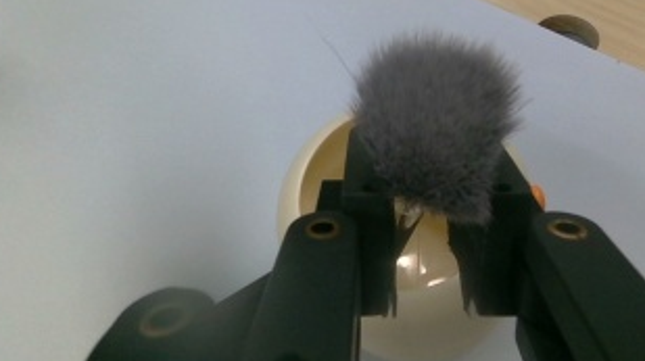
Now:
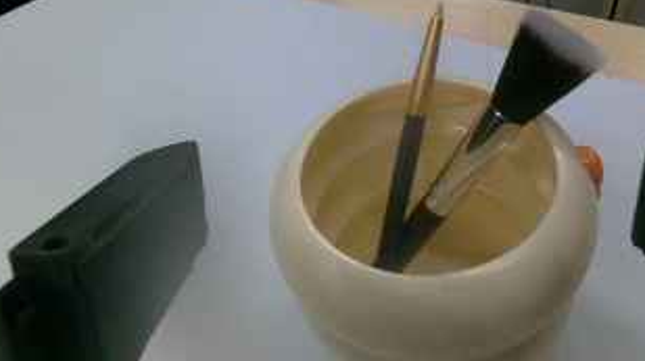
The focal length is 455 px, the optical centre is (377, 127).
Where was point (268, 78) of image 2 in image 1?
[295, 29]
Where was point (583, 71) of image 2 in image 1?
moved
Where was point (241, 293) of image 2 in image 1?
[262, 236]
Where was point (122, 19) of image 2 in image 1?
out of view
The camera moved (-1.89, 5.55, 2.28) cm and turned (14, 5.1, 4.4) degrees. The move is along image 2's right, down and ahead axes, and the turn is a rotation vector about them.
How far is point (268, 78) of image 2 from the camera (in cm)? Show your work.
Same point in image 1: (295, 29)
Lens distortion: small
With the camera's turn undone = (295, 29) rotated by (-14, -5.1, -4.4) degrees = (251, 149)
Shift in y = 149 - 78 = 71 px
Pixels from centre = 149 - 127 = 22 px
Depth = (focal length * move down - pixels from centre * move ahead) / shift = (455 * 5.55 - 22 * 2.28) / 71 = (2525.25 - 50.16) / 71 = 2475.09 / 71 = 34.9 cm
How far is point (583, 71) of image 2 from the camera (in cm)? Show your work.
Same point in image 1: it moved, so can't triangulate
Depth ≈ 12.7 cm
